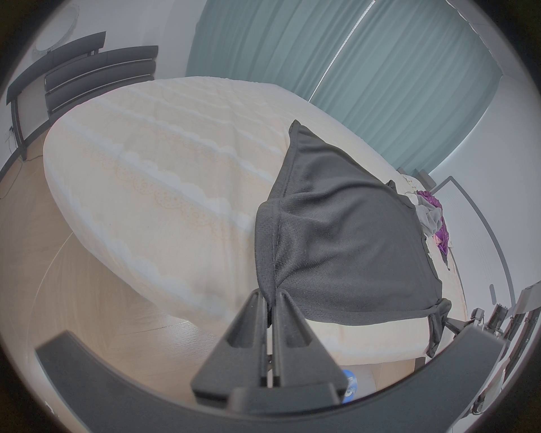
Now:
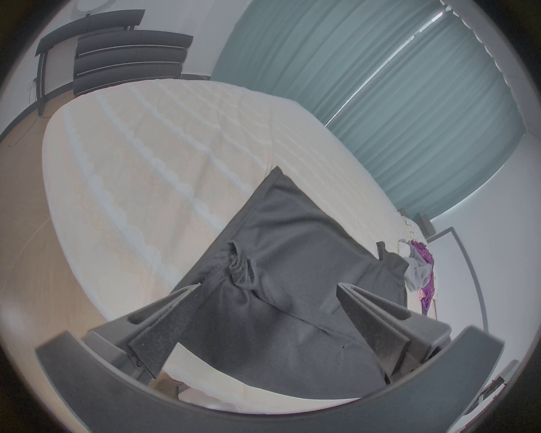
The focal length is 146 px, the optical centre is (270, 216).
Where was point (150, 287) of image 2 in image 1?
[225, 236]
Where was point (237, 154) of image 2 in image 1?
[254, 125]
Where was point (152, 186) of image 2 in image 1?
[194, 151]
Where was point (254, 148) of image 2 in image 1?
[265, 120]
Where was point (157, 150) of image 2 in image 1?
[185, 126]
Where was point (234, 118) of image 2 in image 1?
[236, 100]
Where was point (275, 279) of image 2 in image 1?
[329, 213]
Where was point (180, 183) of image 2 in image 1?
[220, 147]
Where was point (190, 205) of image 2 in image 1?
[236, 162]
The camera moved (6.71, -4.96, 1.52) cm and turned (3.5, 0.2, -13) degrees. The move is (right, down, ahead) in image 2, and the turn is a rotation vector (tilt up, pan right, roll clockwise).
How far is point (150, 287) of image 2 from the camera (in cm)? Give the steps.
Match in image 1: (225, 236)
Lens distortion: too large to triangulate
Depth ≈ 10.0 cm
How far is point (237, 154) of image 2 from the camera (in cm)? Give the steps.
Match in image 1: (254, 125)
Lens distortion: too large to triangulate
Depth ≈ 24.8 cm
